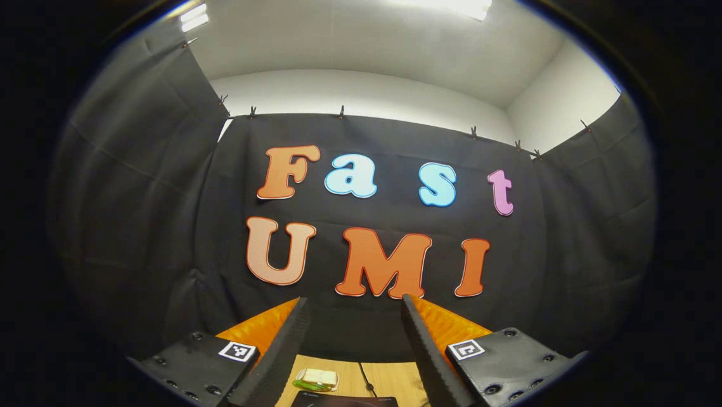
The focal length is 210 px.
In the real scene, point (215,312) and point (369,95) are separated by 219cm, point to point.
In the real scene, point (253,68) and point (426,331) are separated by 293cm, point to point.
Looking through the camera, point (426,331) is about 9cm away.
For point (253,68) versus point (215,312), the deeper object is point (253,68).
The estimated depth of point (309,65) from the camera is 176cm.
